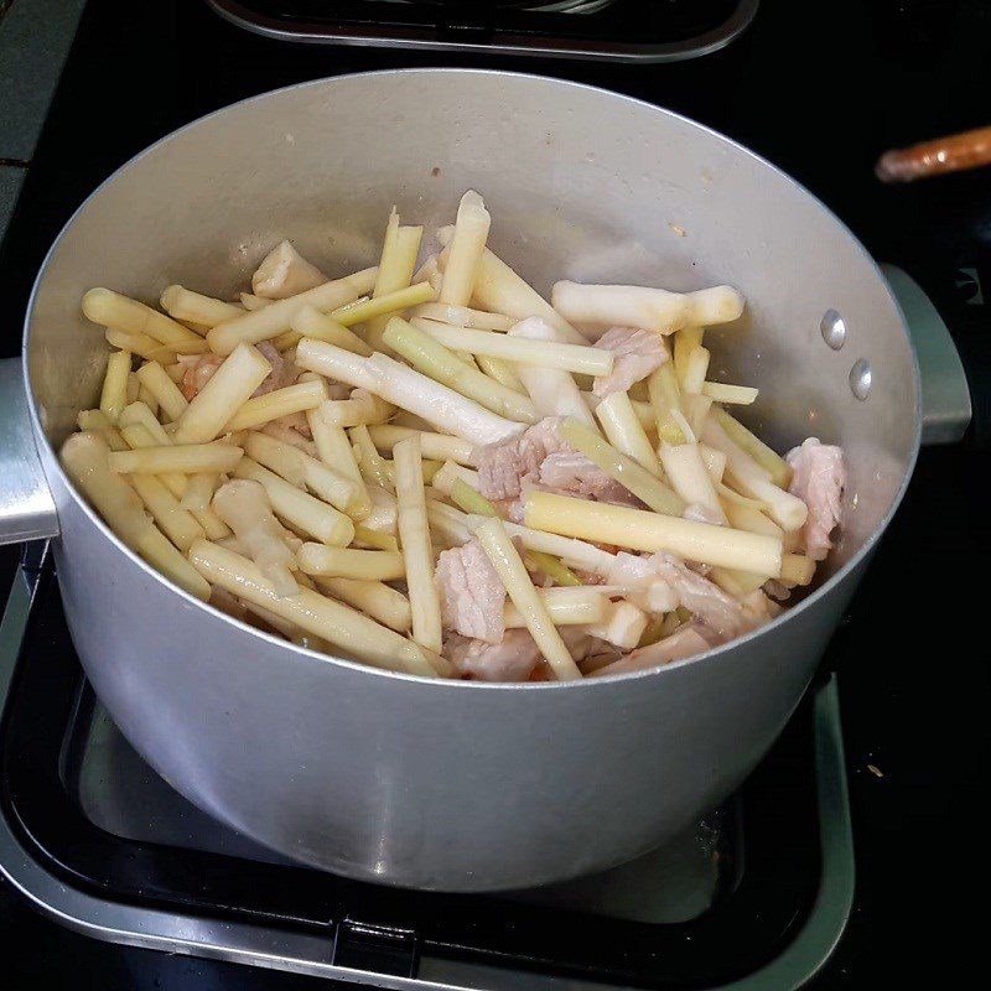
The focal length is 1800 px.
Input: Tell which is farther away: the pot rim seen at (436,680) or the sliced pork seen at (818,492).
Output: sliced pork
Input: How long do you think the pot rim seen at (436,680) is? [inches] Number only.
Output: 7.5
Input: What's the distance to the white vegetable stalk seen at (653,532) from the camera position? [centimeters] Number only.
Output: 45.6
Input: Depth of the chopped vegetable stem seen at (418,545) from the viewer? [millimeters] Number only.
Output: 460
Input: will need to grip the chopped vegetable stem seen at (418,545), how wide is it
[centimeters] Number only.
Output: 0.7
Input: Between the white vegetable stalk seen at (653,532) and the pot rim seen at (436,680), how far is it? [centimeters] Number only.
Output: 11.0
